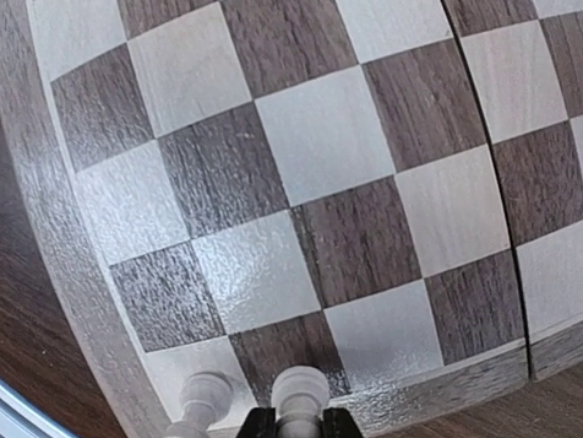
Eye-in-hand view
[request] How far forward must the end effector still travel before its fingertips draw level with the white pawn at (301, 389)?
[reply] The white pawn at (301, 389) is 0.013 meters ahead.
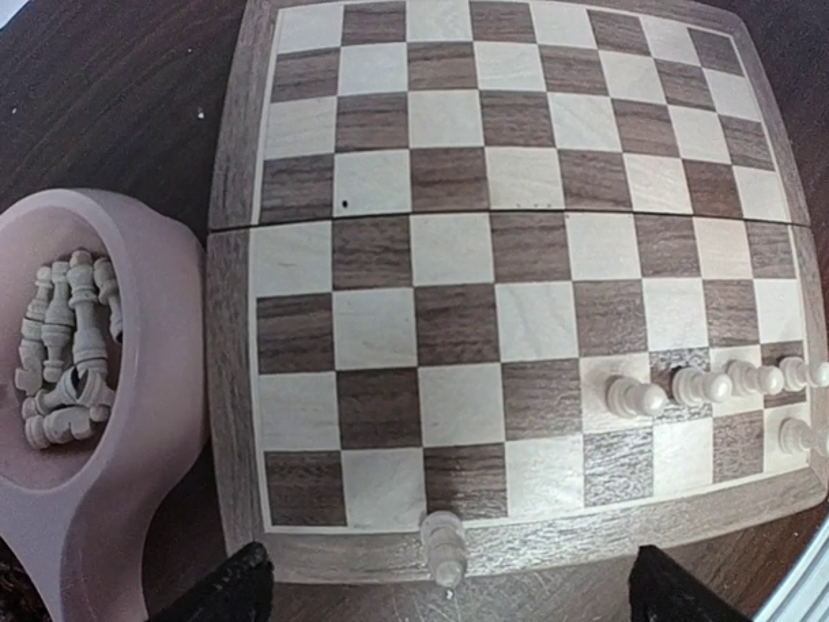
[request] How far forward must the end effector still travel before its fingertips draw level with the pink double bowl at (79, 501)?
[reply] The pink double bowl at (79, 501) is 0.029 meters ahead.
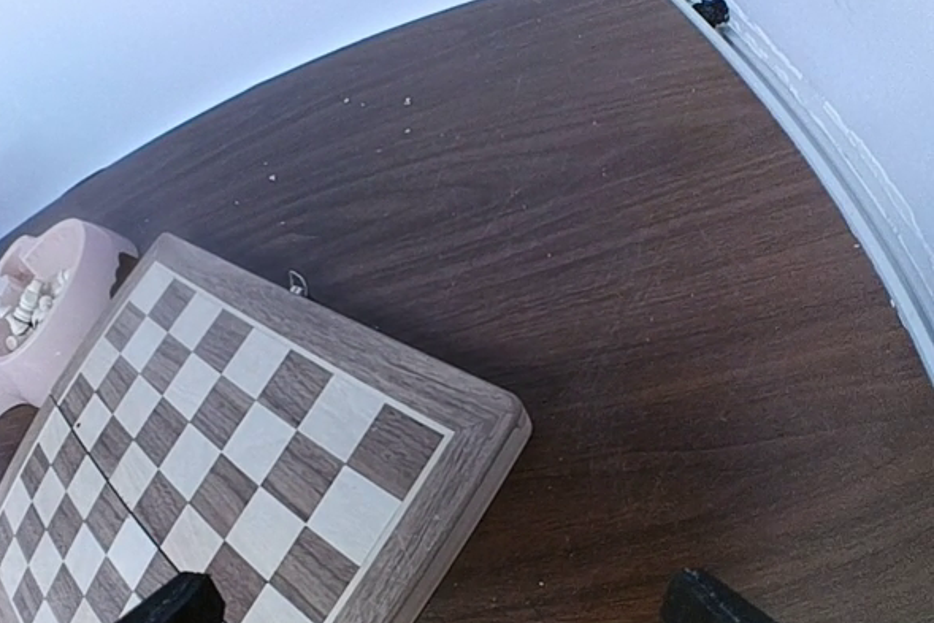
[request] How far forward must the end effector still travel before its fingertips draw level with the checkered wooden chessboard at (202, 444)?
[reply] The checkered wooden chessboard at (202, 444) is 0.134 meters ahead.
